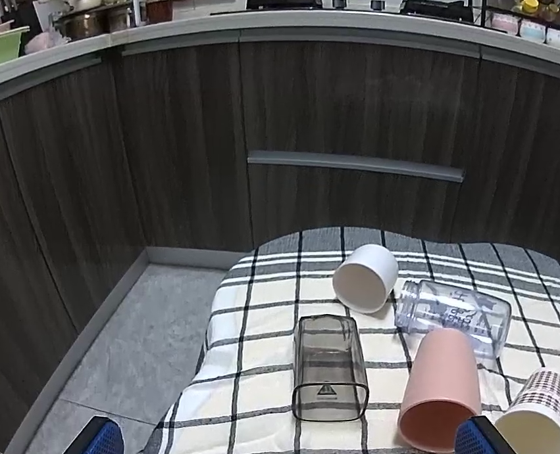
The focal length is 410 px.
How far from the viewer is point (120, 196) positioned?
1.203m

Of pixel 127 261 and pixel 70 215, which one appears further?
pixel 127 261

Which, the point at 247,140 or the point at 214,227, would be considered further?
the point at 214,227

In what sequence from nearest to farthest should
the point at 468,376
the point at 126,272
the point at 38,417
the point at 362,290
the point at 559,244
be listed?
the point at 468,376 → the point at 362,290 → the point at 38,417 → the point at 559,244 → the point at 126,272

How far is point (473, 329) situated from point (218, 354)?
0.278 meters

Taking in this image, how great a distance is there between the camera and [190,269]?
55.47 inches

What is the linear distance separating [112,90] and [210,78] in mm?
307

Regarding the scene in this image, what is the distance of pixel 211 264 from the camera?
1.376m

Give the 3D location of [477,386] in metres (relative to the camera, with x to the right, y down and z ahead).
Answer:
(0.178, 0.136, 0.310)

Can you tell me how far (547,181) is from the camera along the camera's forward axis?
0.961 m

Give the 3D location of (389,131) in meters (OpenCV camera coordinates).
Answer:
(0.284, -0.259, 1.025)

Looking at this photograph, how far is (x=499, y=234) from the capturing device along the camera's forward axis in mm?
1078

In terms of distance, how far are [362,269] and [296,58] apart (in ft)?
2.340

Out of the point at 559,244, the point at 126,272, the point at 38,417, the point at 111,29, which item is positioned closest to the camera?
the point at 38,417

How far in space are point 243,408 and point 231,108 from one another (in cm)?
88.5

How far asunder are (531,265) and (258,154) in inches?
30.88

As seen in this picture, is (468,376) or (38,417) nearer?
(468,376)

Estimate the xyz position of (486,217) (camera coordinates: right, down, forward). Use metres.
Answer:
(0.595, -0.048, 1.069)

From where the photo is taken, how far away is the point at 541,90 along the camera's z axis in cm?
85.3

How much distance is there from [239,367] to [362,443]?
0.502 feet

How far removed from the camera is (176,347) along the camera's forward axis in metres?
1.094

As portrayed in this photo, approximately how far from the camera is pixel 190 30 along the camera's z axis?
965mm

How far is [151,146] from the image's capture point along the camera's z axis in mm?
1187
